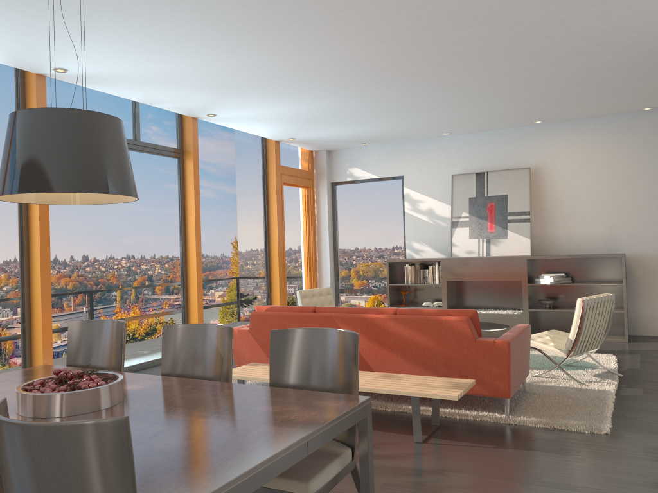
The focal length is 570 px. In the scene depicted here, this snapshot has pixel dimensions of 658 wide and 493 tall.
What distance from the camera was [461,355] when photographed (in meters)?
4.37

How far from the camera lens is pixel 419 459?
11.8 ft

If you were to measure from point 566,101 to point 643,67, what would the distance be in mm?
1376

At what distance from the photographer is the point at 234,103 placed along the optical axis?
6.86 m

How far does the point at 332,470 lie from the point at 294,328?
0.72 m

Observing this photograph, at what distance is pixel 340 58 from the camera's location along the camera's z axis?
537 cm

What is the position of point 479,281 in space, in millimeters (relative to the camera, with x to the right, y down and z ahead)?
(2217, 591, 8420)

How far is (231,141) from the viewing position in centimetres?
851

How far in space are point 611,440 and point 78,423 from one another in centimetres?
366

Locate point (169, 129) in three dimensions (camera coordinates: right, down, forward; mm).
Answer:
(-2061, -1441, 7355)

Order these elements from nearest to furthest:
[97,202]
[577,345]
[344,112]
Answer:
[97,202] < [577,345] < [344,112]

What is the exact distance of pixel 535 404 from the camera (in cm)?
465

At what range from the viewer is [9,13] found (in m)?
4.16

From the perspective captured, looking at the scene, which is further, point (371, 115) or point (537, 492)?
point (371, 115)

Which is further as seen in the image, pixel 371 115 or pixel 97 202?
pixel 371 115

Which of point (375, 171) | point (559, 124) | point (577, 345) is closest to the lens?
point (577, 345)

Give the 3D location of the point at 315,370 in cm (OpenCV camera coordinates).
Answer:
(-6, 62, 274)

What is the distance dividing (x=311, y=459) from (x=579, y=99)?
643 centimetres

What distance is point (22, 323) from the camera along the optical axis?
5489mm

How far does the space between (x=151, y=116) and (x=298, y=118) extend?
190 cm

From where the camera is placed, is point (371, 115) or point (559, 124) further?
point (559, 124)

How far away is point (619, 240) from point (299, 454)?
7587 millimetres

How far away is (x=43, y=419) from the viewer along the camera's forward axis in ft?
7.39
